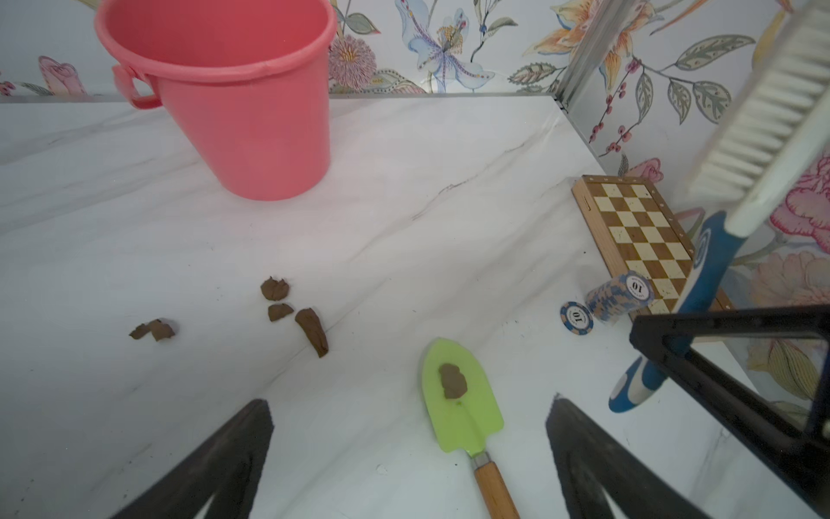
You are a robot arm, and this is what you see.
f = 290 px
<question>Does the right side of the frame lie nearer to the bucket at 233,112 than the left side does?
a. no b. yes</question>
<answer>a</answer>
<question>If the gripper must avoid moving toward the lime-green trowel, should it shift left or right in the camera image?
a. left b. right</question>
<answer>a</answer>
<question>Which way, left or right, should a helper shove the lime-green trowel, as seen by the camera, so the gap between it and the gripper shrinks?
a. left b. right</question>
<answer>a</answer>
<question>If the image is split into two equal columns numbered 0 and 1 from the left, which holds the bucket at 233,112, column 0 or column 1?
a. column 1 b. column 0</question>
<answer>b</answer>
